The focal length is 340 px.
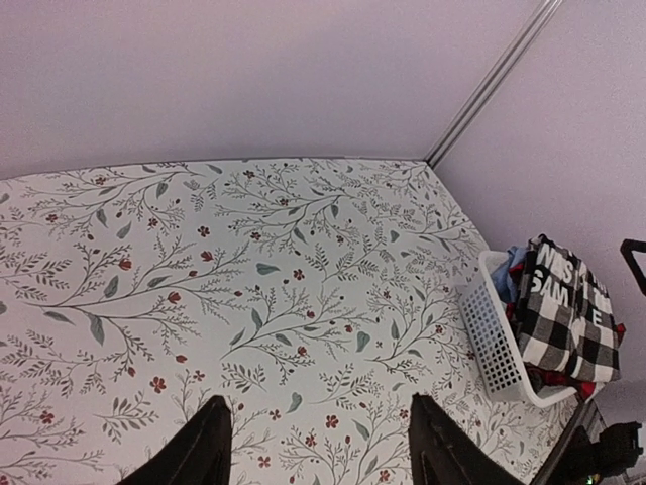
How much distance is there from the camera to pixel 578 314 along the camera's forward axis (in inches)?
17.88

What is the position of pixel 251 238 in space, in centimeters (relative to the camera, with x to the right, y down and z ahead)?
(-9.5, 0.2, 47.4)

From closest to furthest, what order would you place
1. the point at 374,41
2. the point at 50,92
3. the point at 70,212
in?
the point at 50,92 < the point at 70,212 < the point at 374,41

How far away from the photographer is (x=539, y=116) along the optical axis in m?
0.629

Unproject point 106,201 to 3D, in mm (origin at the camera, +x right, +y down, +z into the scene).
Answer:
(-289, -49, 405)

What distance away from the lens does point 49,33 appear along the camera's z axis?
0.257 meters

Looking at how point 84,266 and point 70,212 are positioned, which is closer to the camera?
point 84,266

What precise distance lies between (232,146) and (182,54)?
19.7 cm

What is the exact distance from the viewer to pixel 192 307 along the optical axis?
37.7 cm

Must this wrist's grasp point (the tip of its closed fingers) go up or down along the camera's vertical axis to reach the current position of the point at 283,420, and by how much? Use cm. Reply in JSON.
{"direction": "down", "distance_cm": 14.8}

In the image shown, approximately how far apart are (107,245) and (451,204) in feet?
2.296

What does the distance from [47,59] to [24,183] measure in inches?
7.15

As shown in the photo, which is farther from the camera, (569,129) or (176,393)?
(569,129)

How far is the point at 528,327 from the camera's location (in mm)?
431

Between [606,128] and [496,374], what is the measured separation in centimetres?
53.3

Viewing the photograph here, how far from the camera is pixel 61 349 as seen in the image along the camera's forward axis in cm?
27.8

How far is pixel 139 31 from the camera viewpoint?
321 millimetres

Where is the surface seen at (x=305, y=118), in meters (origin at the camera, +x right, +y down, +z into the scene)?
(-0.025, -0.208, 0.577)

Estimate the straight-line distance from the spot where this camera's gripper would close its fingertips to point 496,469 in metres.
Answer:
0.054

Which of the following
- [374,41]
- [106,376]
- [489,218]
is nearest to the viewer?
[106,376]

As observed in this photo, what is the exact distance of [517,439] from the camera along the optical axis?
435mm

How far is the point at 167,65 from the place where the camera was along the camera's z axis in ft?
1.239

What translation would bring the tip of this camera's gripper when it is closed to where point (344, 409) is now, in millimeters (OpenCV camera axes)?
(29, 152, 280)

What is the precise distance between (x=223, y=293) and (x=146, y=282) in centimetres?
9.5

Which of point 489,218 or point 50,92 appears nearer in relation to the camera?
point 50,92

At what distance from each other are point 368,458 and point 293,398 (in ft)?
0.386

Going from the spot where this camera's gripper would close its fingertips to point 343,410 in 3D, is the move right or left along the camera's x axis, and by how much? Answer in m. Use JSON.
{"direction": "right", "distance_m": 0.028}
